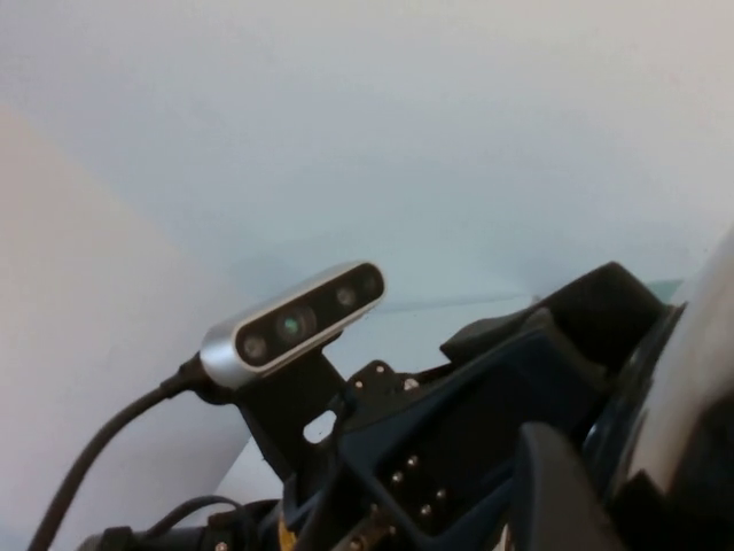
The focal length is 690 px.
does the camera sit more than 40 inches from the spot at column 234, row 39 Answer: nope
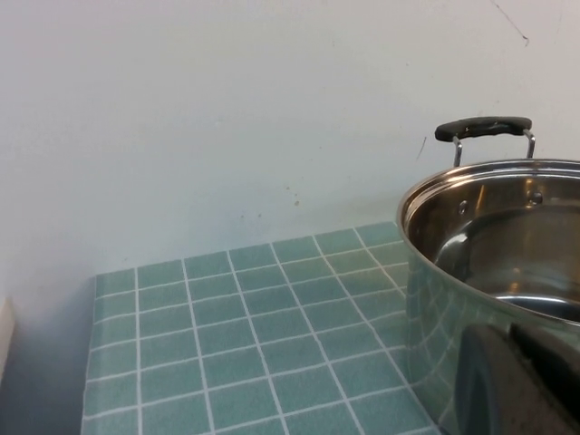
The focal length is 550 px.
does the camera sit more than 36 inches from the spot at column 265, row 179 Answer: nope
